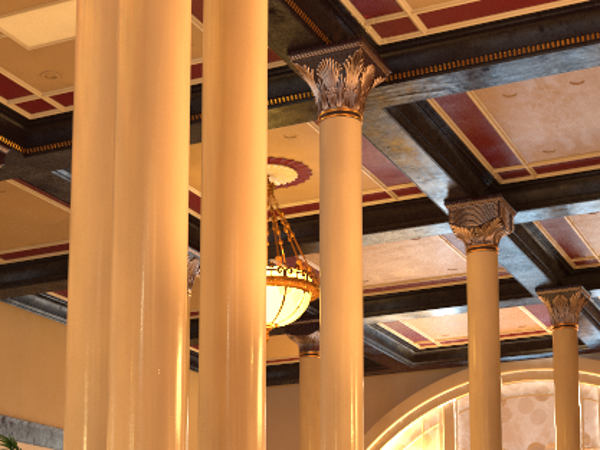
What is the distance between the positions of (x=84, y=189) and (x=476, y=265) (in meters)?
7.66

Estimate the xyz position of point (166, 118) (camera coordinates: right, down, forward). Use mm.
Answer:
(-618, -473, 5949)

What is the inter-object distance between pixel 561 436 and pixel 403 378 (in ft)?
21.6

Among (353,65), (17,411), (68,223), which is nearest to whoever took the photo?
(353,65)

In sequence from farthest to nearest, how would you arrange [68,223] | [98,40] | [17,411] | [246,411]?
[17,411]
[68,223]
[98,40]
[246,411]

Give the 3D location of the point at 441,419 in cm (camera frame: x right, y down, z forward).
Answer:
(266, 356, 2274)

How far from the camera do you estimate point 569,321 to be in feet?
57.5

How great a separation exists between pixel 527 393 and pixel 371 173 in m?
9.40

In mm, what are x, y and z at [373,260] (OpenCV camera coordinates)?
(1029, 512, 17384)

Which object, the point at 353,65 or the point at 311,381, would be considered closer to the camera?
the point at 353,65

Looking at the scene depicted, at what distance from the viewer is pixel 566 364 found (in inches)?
683

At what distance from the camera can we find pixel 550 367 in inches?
866

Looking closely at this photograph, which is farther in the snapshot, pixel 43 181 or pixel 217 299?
pixel 43 181

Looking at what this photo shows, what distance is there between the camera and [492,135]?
13.2m

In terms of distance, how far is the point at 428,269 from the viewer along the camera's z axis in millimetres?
17801

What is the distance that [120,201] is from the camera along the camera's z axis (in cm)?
586

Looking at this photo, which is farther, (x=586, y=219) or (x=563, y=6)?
(x=586, y=219)

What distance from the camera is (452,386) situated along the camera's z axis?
22.7m

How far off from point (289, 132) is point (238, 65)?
247 inches

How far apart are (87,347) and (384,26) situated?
5.14 meters

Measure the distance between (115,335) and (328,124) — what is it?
5.11 meters

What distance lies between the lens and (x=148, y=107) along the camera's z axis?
234 inches

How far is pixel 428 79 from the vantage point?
11.2 m
